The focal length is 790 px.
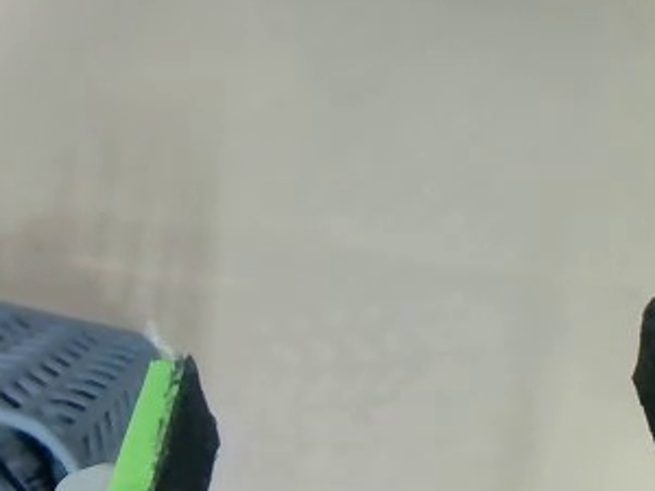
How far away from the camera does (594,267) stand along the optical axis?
32.0 cm

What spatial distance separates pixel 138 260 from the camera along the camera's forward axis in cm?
33.4

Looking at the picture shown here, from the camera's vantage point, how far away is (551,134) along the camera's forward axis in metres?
0.312

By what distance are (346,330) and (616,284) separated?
0.116 meters

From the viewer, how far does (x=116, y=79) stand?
32.2 centimetres

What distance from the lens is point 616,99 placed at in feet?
1.011

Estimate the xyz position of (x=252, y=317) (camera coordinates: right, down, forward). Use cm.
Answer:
(-3.2, 3.1, 33.4)

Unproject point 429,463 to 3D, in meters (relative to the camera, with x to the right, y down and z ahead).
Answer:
(0.043, 0.097, 0.340)

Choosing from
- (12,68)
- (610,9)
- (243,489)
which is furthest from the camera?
(243,489)

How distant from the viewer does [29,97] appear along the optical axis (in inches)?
12.84

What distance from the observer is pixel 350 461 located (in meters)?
0.342

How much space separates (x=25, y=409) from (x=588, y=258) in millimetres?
226

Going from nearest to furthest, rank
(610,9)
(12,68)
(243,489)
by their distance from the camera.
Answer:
(610,9) < (12,68) < (243,489)

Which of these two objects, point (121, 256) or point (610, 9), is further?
point (121, 256)

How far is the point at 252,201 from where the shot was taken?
32.6 centimetres

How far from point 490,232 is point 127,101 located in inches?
6.33

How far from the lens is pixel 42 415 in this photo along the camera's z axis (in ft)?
0.723

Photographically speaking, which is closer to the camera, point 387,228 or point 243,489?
point 387,228

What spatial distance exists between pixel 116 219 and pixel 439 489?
0.600 ft

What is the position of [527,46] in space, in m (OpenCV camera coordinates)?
(0.081, -0.080, 0.307)

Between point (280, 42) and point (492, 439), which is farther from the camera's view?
point (492, 439)

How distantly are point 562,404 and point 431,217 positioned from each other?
0.102m

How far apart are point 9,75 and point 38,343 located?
119mm
